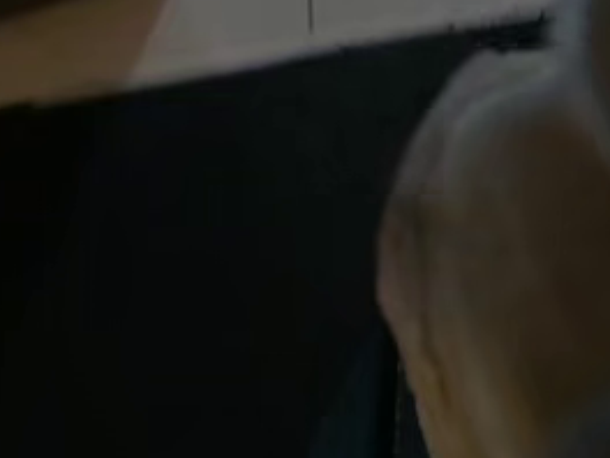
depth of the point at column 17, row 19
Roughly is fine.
From the viewpoint of this photo, the point at column 17, row 19 is 101 cm away.
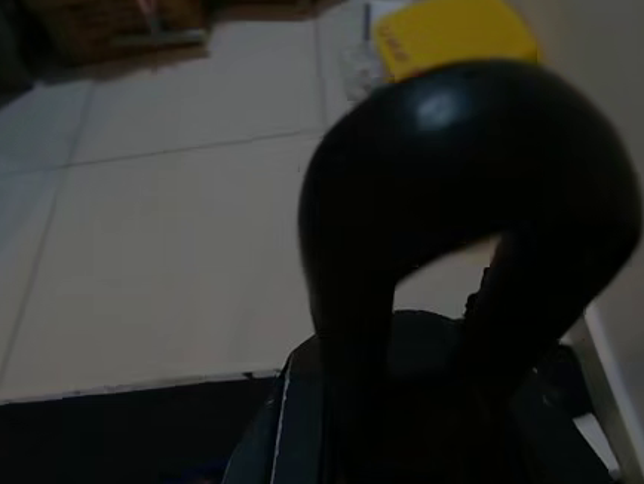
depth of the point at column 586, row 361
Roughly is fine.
From the viewpoint of this photo, the point at column 586, row 361 is 79 cm away.
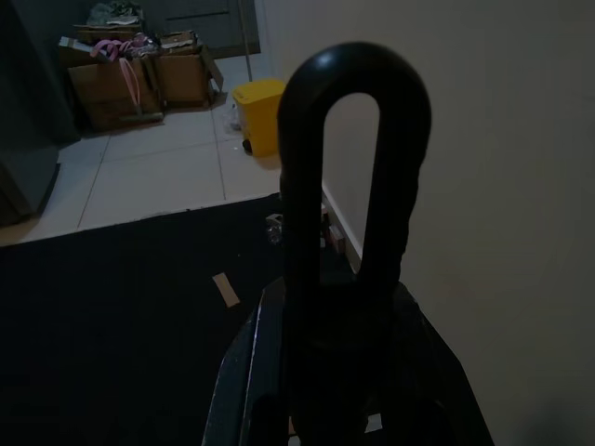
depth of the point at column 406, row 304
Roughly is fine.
From the viewpoint of this photo, the point at column 406, row 304 is 8 cm away.
